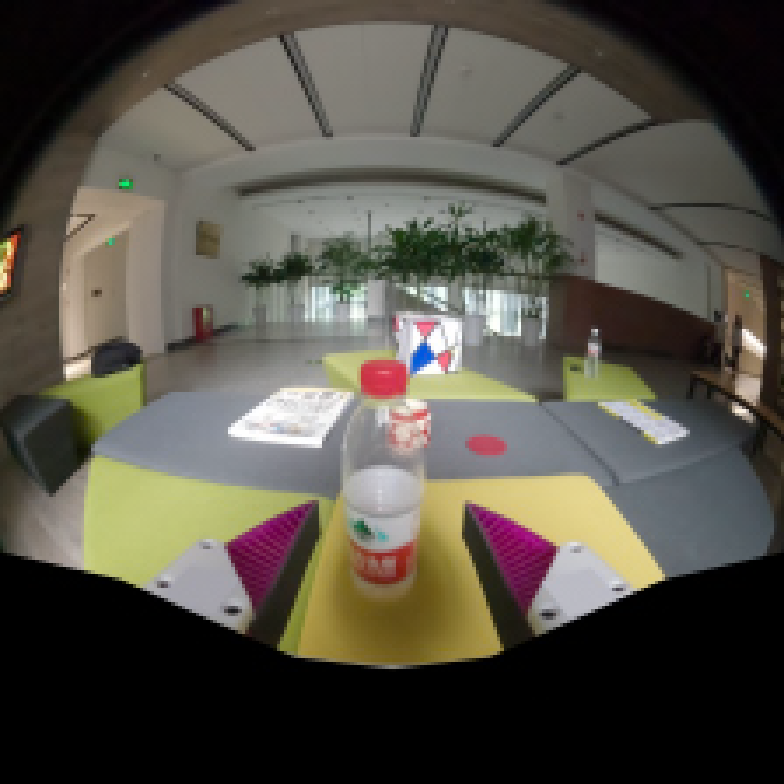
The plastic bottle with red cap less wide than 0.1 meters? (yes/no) yes
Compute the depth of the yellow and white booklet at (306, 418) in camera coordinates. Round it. 0.74 meters
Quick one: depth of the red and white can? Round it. 0.21 meters
